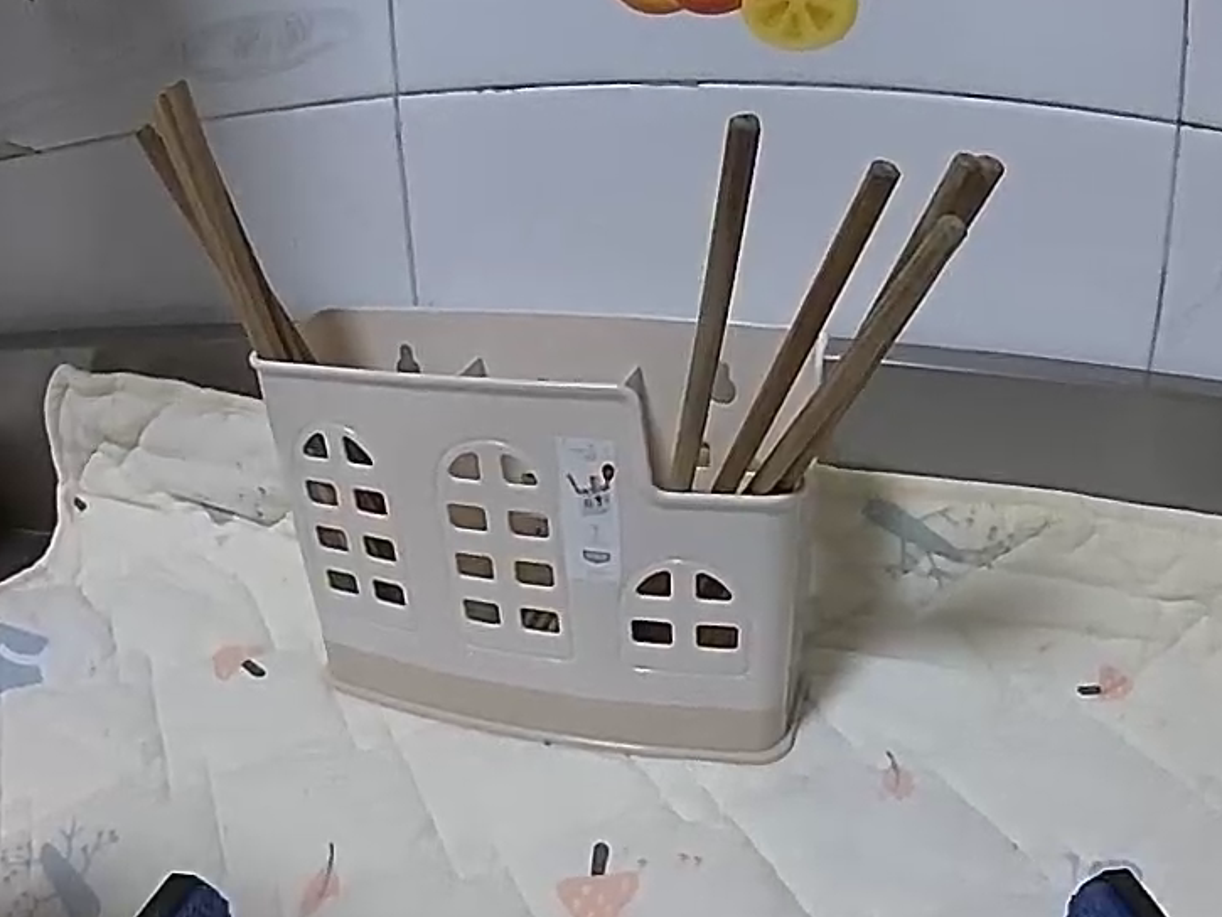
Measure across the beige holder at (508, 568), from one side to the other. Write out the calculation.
Physical size ≈ 15.5 cm
Opposite edges: (518, 733), (536, 315)
Size in pixels = √((536 - 518)² + (733 - 315)²) = 418 px
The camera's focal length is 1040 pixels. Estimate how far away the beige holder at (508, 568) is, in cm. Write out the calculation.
Distance = focal length · physical size / size in pixels = 1040 · 15.5 / 418 = 38.6 cm
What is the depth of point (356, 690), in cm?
41.0
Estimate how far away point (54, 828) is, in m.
0.34
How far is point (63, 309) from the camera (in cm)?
51.3
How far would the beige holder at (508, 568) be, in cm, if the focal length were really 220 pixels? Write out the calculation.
Distance = focal length · physical size / size in pixels = 220 · 15.5 / 418 = 8.2 cm
